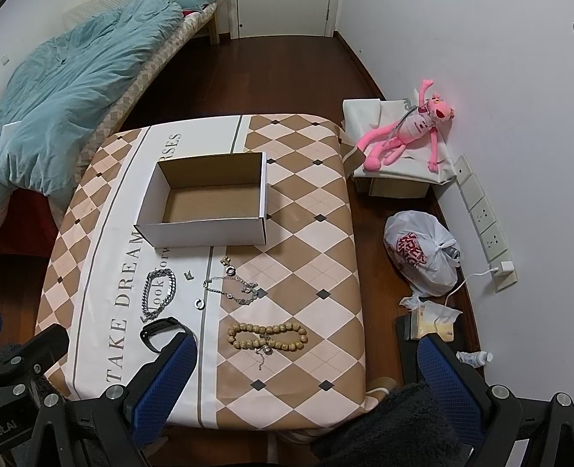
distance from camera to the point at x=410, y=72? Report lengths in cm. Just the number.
93.0

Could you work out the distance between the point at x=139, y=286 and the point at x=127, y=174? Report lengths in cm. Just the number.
25.5

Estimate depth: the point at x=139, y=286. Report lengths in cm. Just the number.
34.6

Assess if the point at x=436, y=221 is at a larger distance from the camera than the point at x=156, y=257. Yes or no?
yes

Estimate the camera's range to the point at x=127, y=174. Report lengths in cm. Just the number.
46.2

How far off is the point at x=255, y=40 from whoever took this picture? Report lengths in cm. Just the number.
190.8

